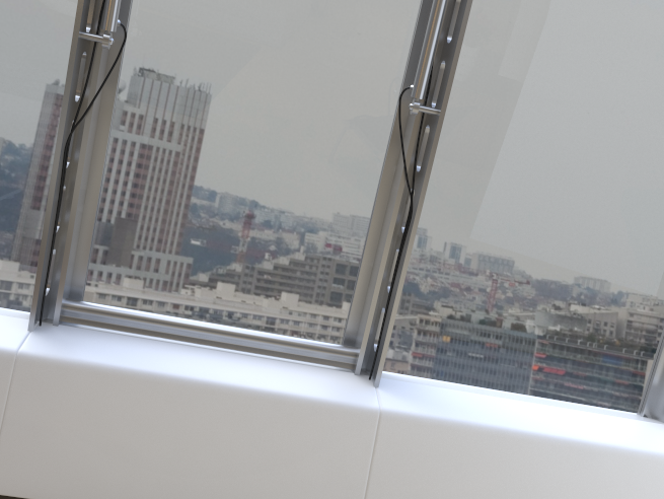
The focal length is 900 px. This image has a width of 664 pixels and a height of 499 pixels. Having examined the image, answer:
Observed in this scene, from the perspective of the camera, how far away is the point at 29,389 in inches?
149

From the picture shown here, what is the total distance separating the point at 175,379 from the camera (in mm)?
3864

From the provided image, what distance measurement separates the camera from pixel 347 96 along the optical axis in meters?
4.10

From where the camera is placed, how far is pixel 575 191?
14.1ft

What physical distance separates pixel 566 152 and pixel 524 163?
0.68 feet

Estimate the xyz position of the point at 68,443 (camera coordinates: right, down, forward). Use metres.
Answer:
(-1.08, 0.80, 3.81)

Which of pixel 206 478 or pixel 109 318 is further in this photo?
pixel 109 318

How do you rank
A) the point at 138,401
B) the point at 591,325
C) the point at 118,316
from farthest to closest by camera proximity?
the point at 591,325, the point at 118,316, the point at 138,401

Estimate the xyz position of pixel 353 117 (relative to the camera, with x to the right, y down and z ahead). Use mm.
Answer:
(98, -611, 4126)

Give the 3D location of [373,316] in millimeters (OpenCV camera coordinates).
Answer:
(203, 325, 4370)

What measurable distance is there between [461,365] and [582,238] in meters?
0.87

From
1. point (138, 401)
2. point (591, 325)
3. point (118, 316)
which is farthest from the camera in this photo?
point (591, 325)

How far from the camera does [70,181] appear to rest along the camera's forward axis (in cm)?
409

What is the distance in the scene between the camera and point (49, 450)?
3803 millimetres

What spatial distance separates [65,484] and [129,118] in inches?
62.3

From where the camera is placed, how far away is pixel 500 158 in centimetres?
422

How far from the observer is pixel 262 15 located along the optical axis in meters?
3.97

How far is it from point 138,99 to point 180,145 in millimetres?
274

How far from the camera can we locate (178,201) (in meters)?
4.19

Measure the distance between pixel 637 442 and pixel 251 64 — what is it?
2496 mm

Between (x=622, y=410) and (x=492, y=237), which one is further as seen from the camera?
(x=622, y=410)

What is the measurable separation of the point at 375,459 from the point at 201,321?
3.36ft

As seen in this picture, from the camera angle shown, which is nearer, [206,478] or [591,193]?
[206,478]
